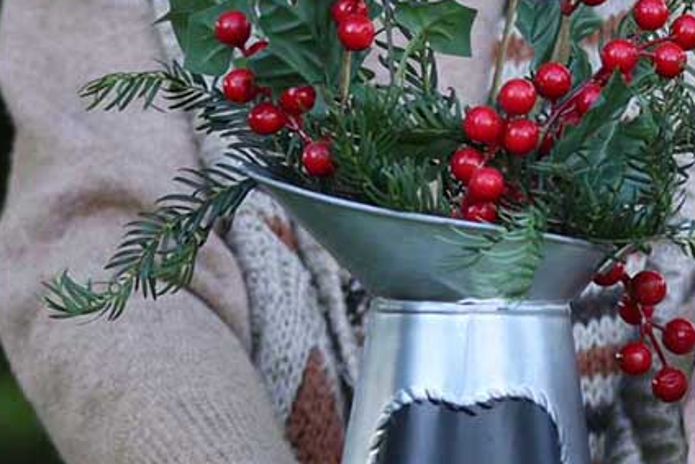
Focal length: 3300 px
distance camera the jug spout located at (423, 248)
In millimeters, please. 1514 mm
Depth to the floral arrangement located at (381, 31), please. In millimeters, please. 1571 mm
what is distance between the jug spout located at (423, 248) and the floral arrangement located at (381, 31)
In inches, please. 4.7 in
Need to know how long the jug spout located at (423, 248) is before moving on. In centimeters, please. 16.5 cm
